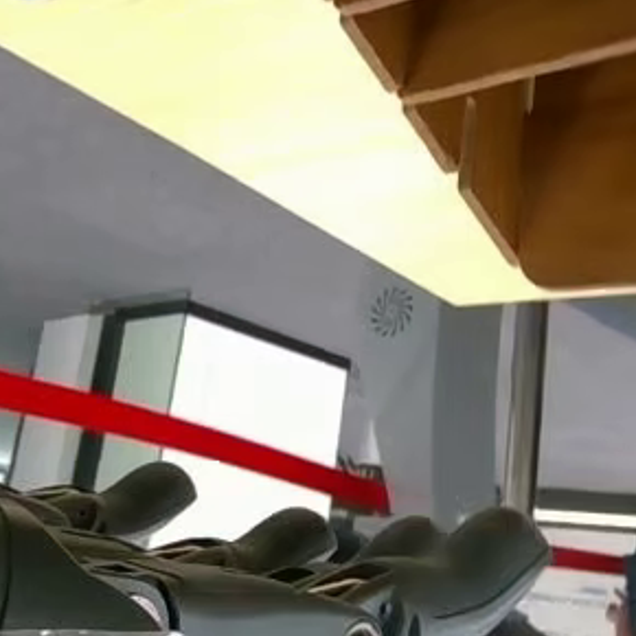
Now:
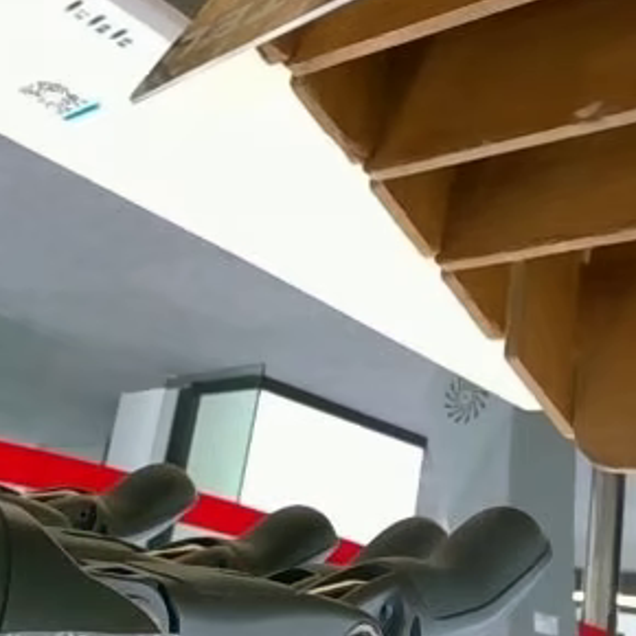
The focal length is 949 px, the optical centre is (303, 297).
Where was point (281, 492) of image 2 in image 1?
[208, 415]
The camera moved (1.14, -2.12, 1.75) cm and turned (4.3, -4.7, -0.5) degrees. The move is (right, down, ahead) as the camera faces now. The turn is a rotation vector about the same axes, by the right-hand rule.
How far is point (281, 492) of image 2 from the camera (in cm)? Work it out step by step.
Same point in image 1: (208, 415)
Lens distortion: small
With the camera's turn undone = (208, 415) rotated by (-4.3, 4.7, 0.5) degrees = (284, 487)
Parallax in y = 487 - 492 = -5 px, too small to triangulate
Depth by eye ≈ 376.1 cm
